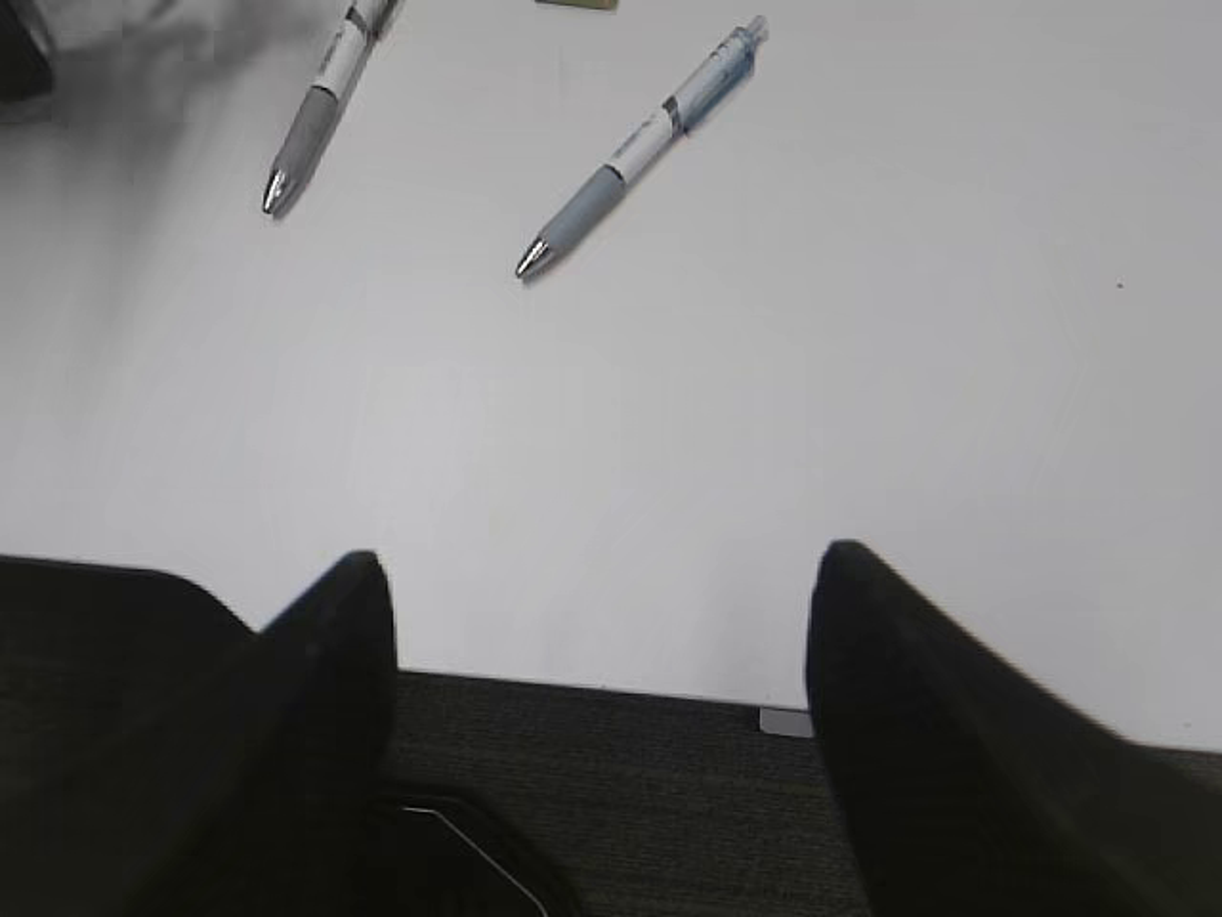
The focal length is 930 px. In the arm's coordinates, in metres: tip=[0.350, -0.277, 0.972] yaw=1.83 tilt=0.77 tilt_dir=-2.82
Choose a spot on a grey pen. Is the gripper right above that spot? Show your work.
Grey pen: pixel (732, 62)
Spot straight below the gripper: (629, 700)
Gap right in the image ≈ 0.044 m
Gap up in the image ≈ 0.236 m
Image right, in the arm's axes = (cos(yaw), sin(yaw)) = (cos(1.83), sin(1.83)) = (-0.256, 0.967)
Image up, in the arm's axes = (-sin(yaw), cos(yaw)) = (-0.967, -0.256)
Move = gap right × image right + gap up × image up = 0.044 × (-0.256, 0.967) + 0.236 × (-0.967, -0.256) = (-0.239, -0.018) m
Goal = tip + move = (0.350, -0.277) + (-0.239, -0.018) = (0.111, -0.295) m
Distance to move = √((-0.239)² + (-0.018)²) = 0.240 m
Lined up (within 0.02 m)? 0.240 ≥ 0.02, so no
